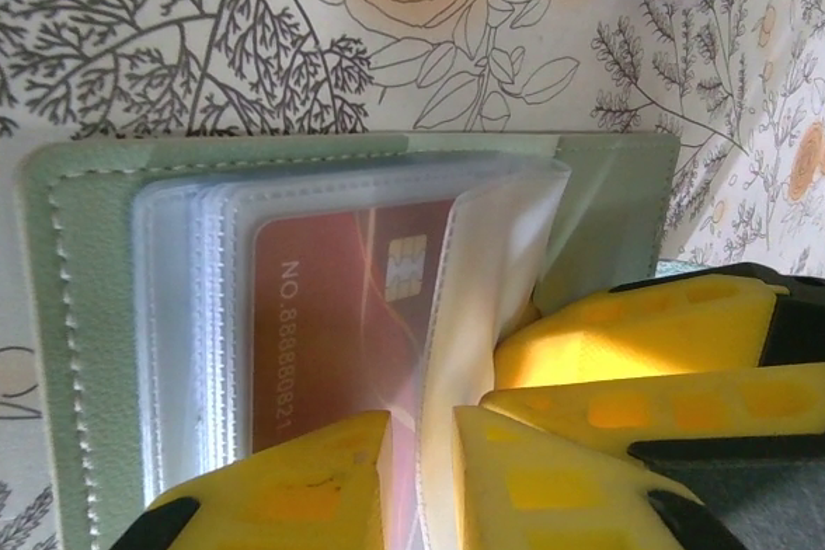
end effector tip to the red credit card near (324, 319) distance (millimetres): 29
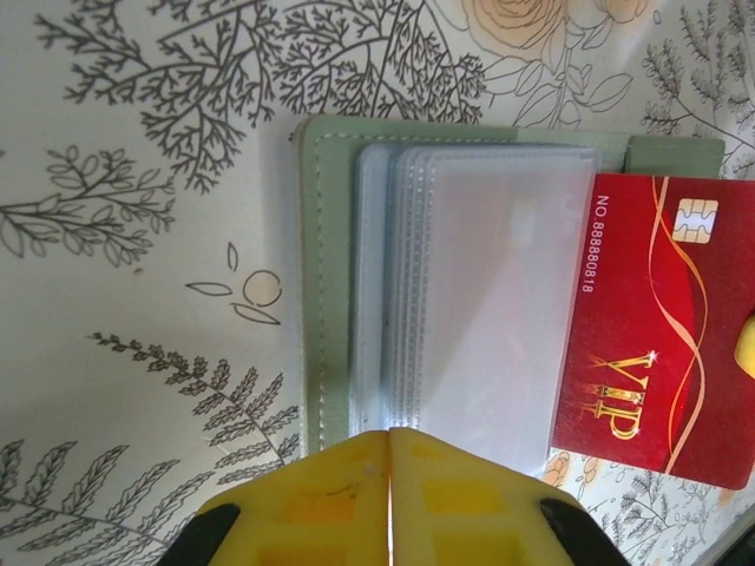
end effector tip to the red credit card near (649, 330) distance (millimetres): 77
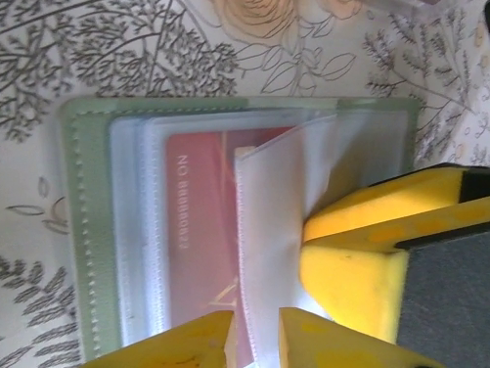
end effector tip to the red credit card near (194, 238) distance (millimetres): 38
